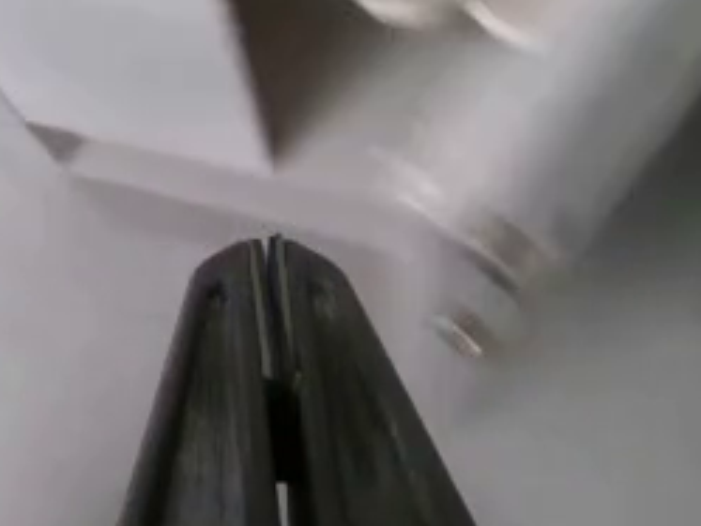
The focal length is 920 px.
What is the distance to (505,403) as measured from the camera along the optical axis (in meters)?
0.898

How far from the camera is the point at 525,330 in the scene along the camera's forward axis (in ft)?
3.006

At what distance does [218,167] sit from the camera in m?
0.982

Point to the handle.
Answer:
[502, 251]

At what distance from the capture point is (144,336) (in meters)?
0.922
